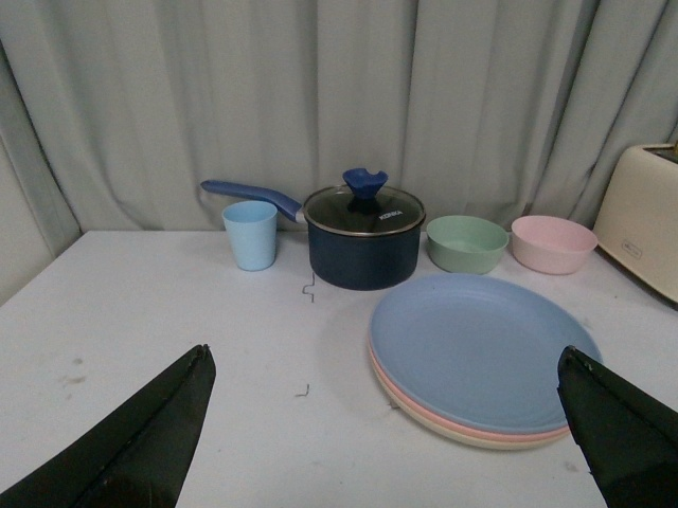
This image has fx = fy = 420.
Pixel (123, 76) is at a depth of 0.552 m.
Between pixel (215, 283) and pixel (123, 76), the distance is 0.298 m.
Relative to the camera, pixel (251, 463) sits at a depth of 0.356 m.
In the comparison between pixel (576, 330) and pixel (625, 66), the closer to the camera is pixel (576, 330).
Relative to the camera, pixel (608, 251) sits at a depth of 0.645 m.
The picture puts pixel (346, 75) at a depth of 0.558 m.
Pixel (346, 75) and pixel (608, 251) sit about 0.474 m from each other.
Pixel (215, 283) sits 0.588 m from the camera.
